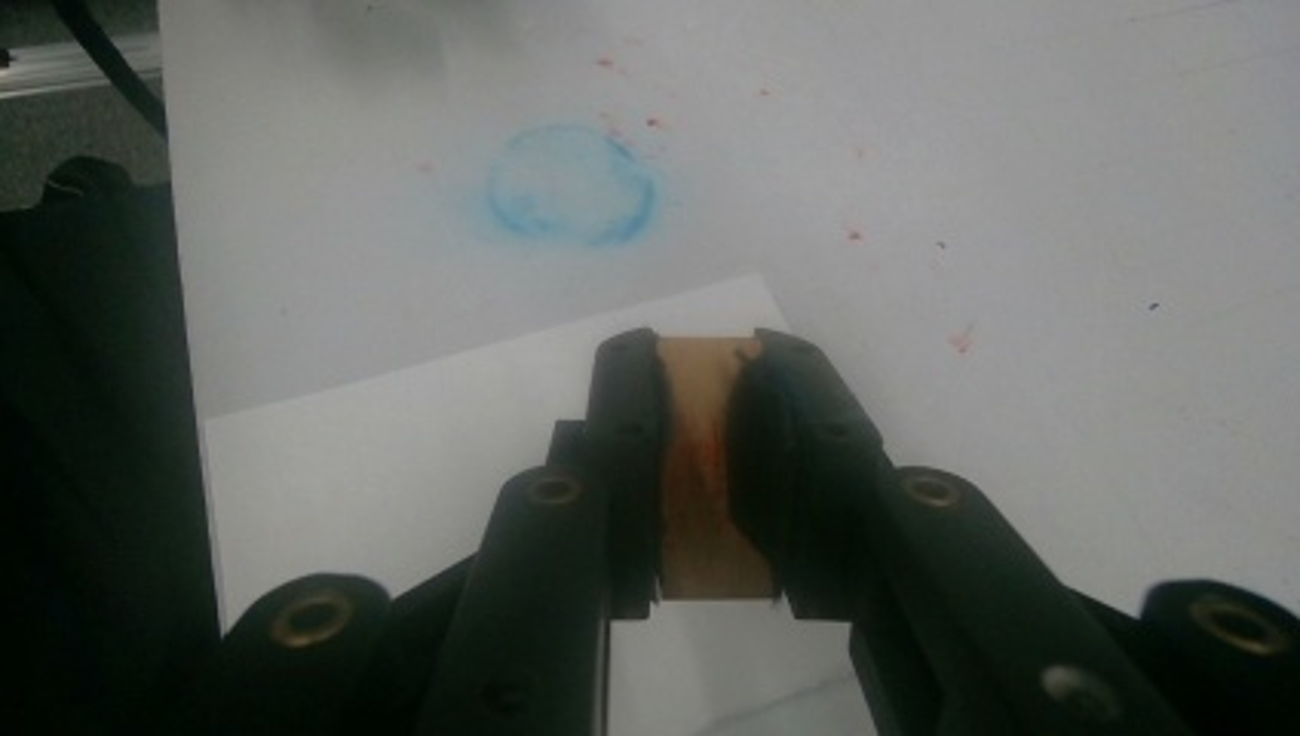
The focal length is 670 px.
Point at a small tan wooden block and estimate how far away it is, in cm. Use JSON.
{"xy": [703, 461], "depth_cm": 9.6}
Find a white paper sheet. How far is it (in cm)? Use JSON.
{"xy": [400, 446], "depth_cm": 15.8}
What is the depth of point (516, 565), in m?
0.063
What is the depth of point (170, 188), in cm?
19.0
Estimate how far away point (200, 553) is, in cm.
14.5
